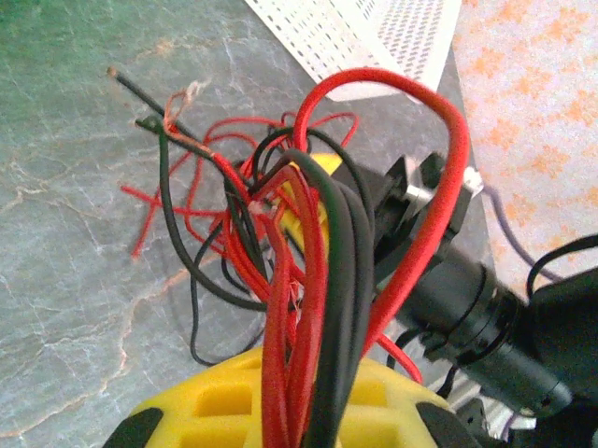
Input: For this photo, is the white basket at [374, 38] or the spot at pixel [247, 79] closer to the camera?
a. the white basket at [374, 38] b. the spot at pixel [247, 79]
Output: a.
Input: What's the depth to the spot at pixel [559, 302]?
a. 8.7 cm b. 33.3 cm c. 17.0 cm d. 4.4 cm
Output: c.
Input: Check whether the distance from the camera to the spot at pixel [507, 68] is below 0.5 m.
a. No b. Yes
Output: a.
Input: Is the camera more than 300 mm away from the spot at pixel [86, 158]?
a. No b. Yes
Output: a.
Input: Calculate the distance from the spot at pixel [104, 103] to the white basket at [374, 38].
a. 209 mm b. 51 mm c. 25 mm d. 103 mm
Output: a.
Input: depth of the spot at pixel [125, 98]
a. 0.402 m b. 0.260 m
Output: b.
